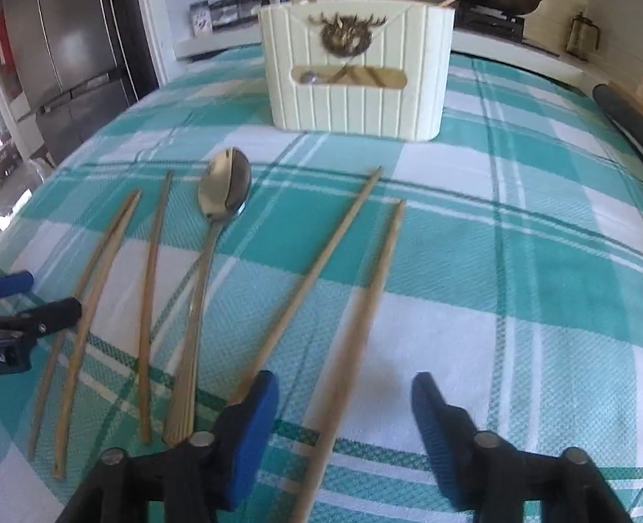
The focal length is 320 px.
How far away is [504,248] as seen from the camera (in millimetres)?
173

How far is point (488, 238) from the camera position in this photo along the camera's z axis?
0.588 feet

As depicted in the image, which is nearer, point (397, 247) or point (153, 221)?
point (397, 247)

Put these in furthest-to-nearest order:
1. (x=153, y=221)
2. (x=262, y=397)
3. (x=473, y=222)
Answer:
(x=153, y=221), (x=473, y=222), (x=262, y=397)

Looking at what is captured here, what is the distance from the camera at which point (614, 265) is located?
15.6 centimetres

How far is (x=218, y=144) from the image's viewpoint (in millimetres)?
287

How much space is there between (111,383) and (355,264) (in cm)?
15.1

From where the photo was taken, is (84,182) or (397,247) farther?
(84,182)

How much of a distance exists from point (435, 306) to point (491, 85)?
453mm

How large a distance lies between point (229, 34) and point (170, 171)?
0.63 metres

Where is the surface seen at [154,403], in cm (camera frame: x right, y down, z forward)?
(-8.2, 6.6, 12.6)

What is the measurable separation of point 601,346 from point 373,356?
134mm

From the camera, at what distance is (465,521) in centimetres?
8.3

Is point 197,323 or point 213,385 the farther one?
point 197,323

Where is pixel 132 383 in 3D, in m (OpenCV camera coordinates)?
(-0.099, 0.060, 0.134)

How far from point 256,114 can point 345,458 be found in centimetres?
34.0

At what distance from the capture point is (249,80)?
43.3 centimetres

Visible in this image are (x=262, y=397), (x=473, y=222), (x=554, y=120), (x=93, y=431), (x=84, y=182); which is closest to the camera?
(x=262, y=397)

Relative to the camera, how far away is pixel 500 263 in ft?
0.54

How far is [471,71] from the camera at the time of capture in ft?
1.46

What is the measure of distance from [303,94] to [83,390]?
0.900 feet

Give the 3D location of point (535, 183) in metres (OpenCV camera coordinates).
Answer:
(0.178, -0.071, 0.218)

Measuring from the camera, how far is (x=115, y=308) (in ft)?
0.55
